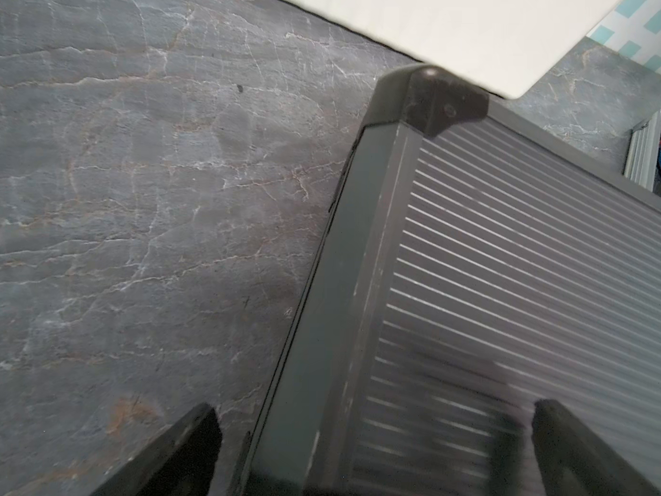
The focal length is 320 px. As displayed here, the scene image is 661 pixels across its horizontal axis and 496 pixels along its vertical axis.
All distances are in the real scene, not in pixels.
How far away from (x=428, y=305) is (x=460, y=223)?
3.4 cm

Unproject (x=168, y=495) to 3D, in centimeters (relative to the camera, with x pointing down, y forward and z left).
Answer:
(5.5, 8.4, 3.8)

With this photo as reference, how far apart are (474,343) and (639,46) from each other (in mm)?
628

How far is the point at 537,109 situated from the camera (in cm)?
30.6

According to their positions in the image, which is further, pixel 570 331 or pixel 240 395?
pixel 240 395

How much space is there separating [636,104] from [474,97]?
0.43m

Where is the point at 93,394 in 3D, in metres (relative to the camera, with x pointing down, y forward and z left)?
(0.059, 0.157, 0.101)

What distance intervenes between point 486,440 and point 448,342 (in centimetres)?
2.8

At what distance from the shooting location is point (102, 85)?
0.21 meters

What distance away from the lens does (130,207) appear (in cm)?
18.6

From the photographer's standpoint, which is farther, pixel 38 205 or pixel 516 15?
pixel 516 15

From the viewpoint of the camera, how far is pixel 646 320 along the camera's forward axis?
12.3 cm

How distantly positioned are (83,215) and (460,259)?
0.604 ft

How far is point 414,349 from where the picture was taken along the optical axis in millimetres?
95

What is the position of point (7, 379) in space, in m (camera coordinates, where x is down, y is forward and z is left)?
(0.050, 0.153, 0.131)

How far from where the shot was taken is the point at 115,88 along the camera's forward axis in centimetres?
20.7

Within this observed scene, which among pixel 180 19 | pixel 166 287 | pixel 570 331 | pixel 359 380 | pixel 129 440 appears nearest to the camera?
pixel 359 380

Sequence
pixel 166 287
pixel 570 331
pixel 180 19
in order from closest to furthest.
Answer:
pixel 570 331
pixel 166 287
pixel 180 19

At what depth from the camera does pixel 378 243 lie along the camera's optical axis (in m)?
0.10

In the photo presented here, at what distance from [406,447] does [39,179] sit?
0.21 m

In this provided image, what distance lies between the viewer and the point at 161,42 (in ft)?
0.74

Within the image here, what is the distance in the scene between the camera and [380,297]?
0.10 m

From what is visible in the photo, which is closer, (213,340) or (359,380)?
(359,380)
